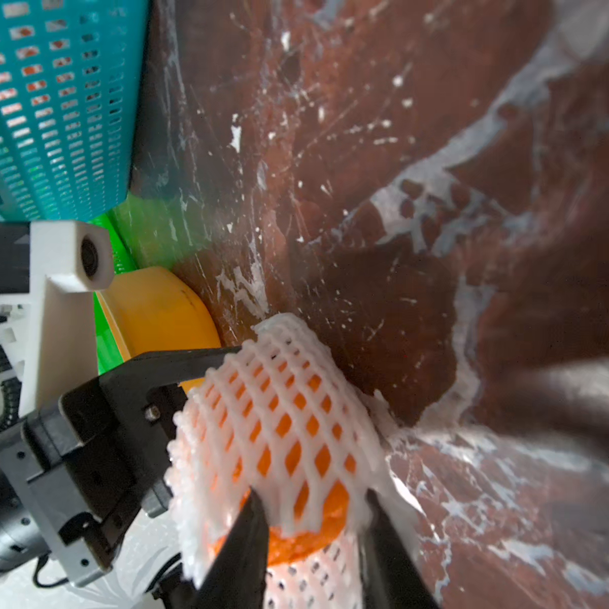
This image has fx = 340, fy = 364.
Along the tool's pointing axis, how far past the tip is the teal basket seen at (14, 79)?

118 millimeters

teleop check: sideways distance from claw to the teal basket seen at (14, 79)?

Left: 136 millimeters

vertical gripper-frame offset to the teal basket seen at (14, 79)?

Up: 105 millimeters

